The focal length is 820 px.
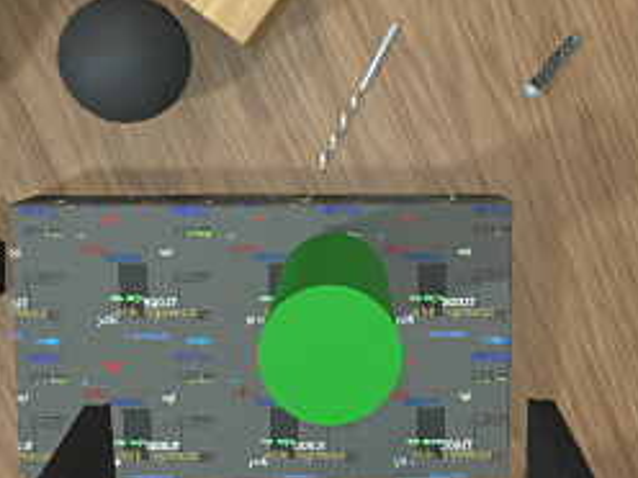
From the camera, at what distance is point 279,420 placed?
287 mm

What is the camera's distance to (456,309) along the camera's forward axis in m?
0.278

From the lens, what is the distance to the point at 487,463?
28.8cm

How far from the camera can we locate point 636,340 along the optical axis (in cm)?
30.2

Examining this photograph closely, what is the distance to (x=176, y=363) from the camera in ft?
0.932

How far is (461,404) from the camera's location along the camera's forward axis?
284 mm

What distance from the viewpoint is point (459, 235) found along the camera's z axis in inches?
10.73

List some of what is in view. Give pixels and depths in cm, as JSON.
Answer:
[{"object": "ball", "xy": [124, 57], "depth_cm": 24.7}, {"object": "cylinder", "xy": [330, 332], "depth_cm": 20.7}, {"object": "box", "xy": [196, 314], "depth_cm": 28.1}, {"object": "bolt", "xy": [549, 68], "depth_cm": 27.9}]
